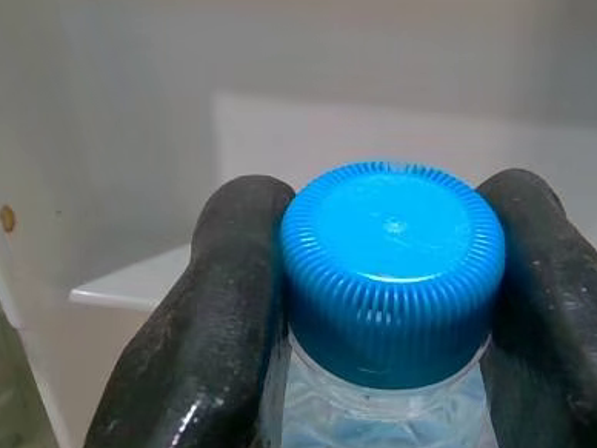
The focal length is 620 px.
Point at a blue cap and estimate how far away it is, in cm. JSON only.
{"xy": [391, 247], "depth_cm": 7.7}
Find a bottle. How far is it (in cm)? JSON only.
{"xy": [399, 313], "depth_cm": 7.1}
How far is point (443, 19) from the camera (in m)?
0.29
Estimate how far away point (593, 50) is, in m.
0.29
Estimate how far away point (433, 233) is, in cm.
7.9
